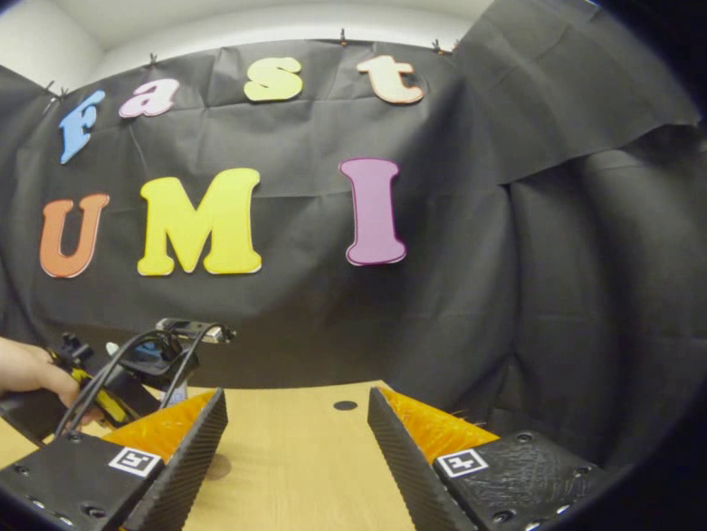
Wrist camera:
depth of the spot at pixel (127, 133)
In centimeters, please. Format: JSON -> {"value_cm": 68.1}
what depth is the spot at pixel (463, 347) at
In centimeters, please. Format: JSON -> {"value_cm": 76.1}
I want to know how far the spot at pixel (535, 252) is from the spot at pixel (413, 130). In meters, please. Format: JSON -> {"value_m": 0.521}
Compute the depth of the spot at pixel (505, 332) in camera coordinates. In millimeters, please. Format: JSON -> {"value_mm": 761}
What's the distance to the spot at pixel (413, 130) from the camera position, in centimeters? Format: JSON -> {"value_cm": 76.4}
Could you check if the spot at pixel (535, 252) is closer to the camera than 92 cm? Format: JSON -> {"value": true}
